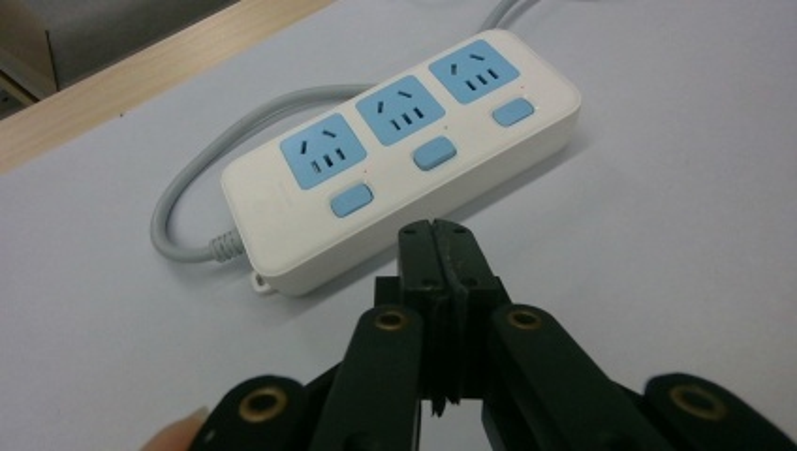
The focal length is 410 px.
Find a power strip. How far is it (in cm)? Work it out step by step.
Position in the image: (373, 170)
Opposite edges: (243, 241), (555, 72)
Apparent size = √((555 − 243)² + (241 − 72)²) = 355 px
Physical size ≈ 16.4 cm
Depth = focal length × physical size ÷ apparent size = 410 × 16.4 ÷ 355 = 18.9 cm
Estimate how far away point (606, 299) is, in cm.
17.2
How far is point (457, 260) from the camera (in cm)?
9.1
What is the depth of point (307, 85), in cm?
26.1
